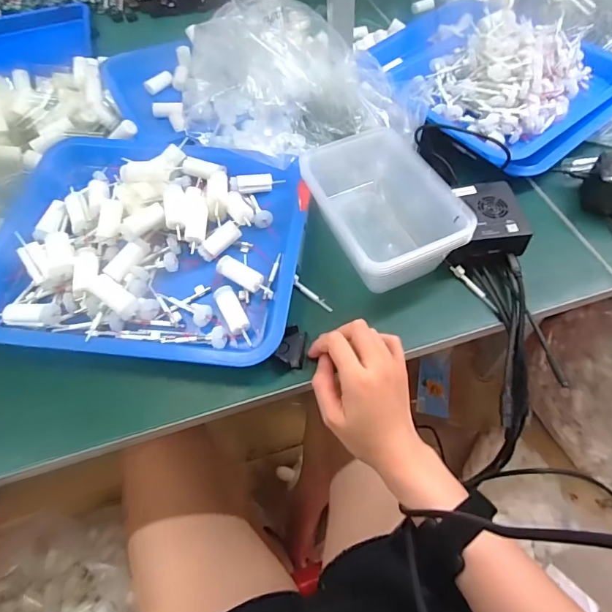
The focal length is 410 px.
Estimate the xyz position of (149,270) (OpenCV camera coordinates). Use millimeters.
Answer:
(-164, -42, 434)

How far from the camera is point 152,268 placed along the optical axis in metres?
0.437

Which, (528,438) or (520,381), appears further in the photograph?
(528,438)

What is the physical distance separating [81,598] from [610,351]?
102.6 centimetres

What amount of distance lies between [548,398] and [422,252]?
29.52 inches

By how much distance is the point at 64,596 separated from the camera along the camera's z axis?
64.6 cm

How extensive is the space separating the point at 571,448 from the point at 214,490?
0.788 m

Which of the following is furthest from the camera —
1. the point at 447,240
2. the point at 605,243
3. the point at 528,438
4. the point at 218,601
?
the point at 528,438

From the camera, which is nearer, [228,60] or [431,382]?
[228,60]

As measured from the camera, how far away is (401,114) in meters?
0.484

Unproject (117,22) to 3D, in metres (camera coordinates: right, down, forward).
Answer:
(-0.372, -0.562, 0.745)

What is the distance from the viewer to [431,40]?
0.609 metres

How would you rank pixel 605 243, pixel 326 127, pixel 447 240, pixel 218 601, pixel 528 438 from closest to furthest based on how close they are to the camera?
pixel 447 240 → pixel 605 243 → pixel 218 601 → pixel 326 127 → pixel 528 438

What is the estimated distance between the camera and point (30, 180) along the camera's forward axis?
0.468 metres

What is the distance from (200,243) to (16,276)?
0.207 m

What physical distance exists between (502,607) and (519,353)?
0.633 ft

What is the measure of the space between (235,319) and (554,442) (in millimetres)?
930

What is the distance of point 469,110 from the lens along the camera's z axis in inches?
19.11

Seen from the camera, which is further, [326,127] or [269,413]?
[269,413]

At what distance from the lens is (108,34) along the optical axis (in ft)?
2.335

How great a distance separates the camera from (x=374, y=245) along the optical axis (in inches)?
17.15

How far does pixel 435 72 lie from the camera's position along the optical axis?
52.0cm

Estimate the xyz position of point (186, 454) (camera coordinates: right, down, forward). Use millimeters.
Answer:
(-165, 198, 607)
